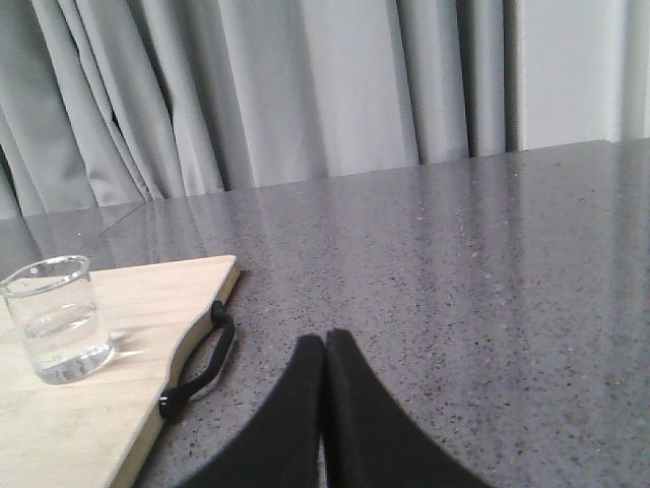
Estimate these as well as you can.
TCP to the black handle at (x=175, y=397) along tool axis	12.2 centimetres.
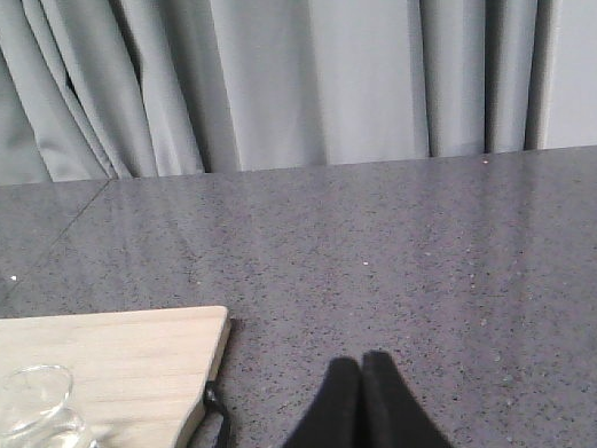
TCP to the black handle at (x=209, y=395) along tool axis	21.8 centimetres.
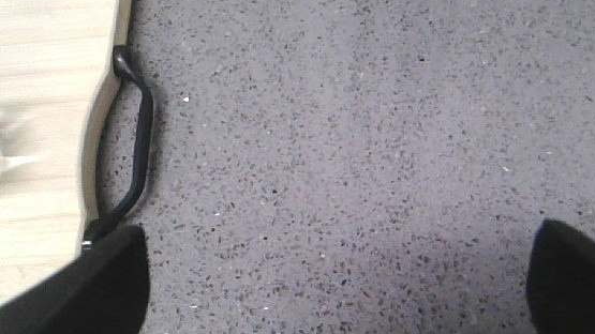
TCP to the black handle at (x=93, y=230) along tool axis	10.7 centimetres.
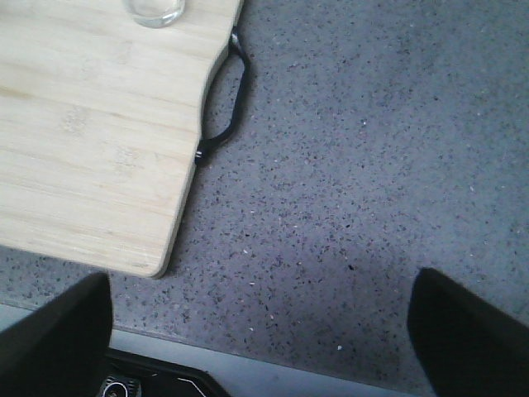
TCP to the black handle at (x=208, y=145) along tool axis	17.5 centimetres.
